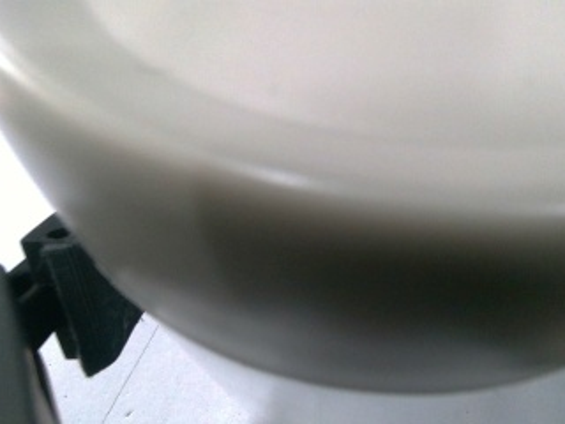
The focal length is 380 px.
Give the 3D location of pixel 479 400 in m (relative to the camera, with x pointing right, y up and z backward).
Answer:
(0.090, -0.086, -0.166)

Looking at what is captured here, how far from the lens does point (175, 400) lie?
174 millimetres

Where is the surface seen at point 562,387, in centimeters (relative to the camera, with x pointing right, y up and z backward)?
(13.1, -8.2, -16.6)

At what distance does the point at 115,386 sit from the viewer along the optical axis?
17.9cm

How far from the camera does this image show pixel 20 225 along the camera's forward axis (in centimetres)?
22.9

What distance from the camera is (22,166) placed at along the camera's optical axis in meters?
0.25

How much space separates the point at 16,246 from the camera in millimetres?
221

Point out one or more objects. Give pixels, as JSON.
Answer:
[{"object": "lid", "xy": [341, 219]}]

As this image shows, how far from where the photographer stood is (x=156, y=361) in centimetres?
18.4

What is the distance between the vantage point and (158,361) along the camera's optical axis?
0.603 feet

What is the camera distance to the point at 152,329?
0.632 ft
